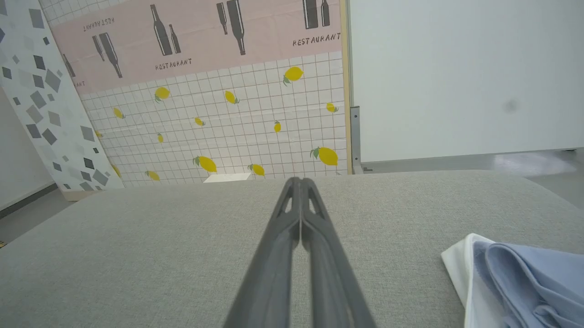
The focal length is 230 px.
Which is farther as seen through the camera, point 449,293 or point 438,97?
point 438,97

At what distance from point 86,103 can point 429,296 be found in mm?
1501

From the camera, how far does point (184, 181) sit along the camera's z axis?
119.2 centimetres

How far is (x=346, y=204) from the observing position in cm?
37.7

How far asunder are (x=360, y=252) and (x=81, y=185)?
1764mm

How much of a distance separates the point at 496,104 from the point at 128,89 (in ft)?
5.448

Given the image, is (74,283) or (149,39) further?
(149,39)

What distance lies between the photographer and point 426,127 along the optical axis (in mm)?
1061

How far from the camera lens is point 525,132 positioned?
0.999 metres

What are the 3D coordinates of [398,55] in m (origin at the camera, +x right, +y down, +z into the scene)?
(0.452, -0.460, 0.958)

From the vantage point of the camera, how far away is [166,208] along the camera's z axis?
1.466 feet

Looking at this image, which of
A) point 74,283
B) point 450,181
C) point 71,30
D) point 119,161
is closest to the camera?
point 74,283

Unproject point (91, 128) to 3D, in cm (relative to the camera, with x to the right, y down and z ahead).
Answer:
(-105.2, -17.8, 113.7)

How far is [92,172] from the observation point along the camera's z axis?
50.36 inches

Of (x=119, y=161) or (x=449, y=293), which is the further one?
(x=119, y=161)

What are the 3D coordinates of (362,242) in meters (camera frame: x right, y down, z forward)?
(0.091, 0.104, 0.294)

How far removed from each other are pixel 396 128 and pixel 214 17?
91.6 centimetres

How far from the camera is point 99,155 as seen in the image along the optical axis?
1206 mm

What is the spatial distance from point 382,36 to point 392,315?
3.383 feet

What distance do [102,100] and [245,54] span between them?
762mm

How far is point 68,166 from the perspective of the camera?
1.296 m

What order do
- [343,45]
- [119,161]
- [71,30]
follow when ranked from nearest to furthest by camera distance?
[343,45] → [71,30] → [119,161]

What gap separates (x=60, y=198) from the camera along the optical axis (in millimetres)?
1536
